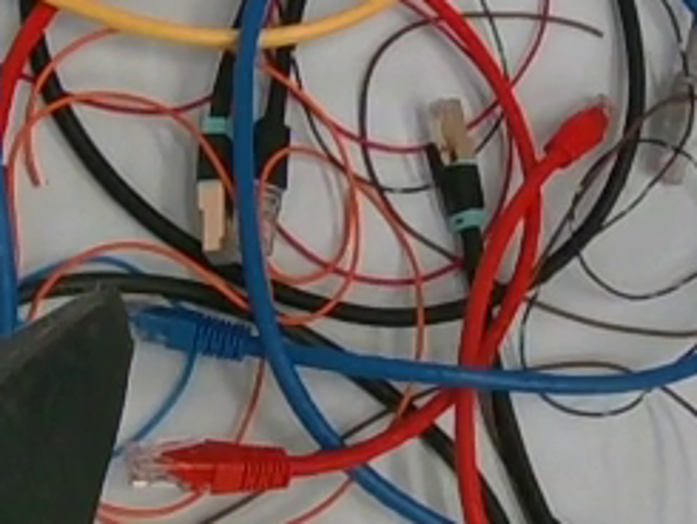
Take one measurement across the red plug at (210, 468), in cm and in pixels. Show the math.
True span ≈ 4.2 cm
Edge pixels: (129, 468), (291, 468)
Span in pixels = 291 − 129 = 162 px
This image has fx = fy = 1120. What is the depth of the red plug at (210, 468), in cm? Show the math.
Depth = focal length × true span / span in pixels = 1120 × 4.2 / 162 = 29.0 cm
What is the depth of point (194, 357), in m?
0.32
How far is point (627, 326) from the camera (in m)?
0.38
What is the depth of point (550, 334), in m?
0.37
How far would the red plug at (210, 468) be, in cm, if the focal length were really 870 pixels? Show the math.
Depth = focal length × true span / span in pixels = 870 × 4.2 / 162 = 22.6 cm
